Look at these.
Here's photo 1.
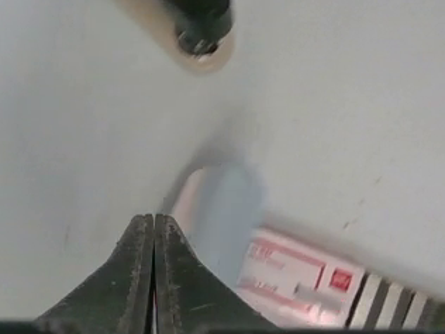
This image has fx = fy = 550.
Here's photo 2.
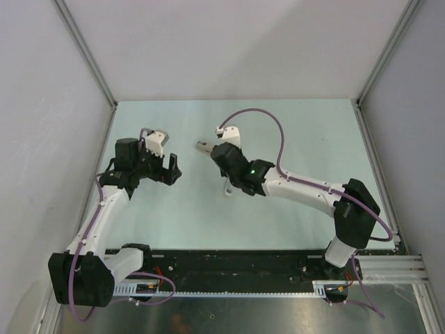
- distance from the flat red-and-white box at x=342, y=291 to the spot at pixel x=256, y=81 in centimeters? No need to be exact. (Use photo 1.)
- 13 cm.
